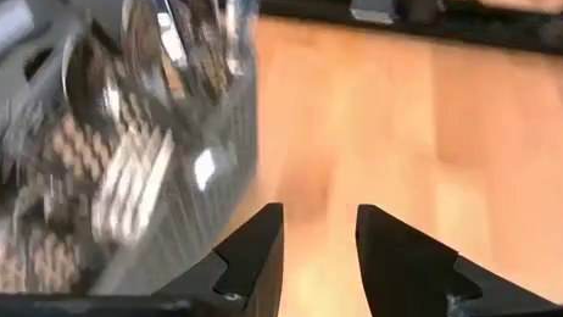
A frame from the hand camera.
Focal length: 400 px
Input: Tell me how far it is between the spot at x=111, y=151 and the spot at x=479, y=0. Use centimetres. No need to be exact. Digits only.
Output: 52
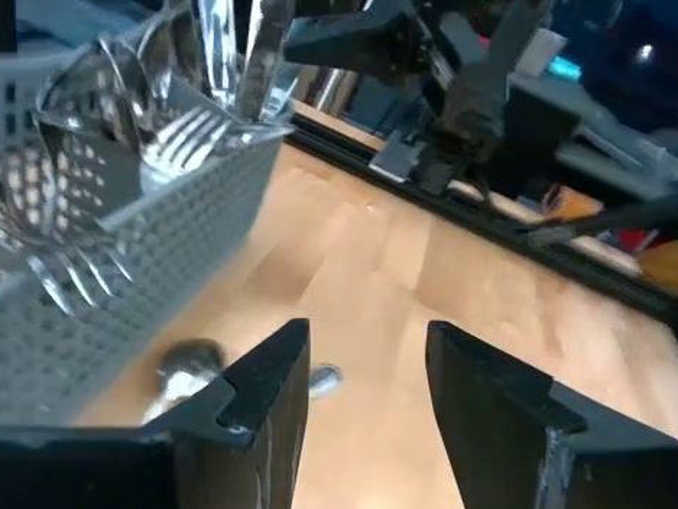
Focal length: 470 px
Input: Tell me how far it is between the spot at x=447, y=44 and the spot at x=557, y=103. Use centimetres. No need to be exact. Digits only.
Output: 65
